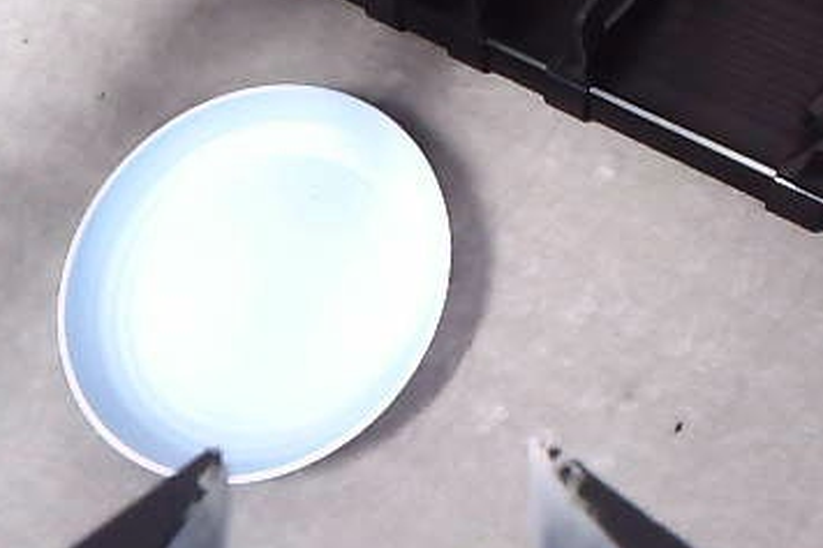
Would the left arm have the shorter reach to the plate at pixel 257,264, if arms stood at the photo's left and right edges?
a) yes b) no
Answer:
a)
Would the test x < width / 2 evaluate to true for the plate at pixel 257,264?
a) no b) yes
Answer:
b)
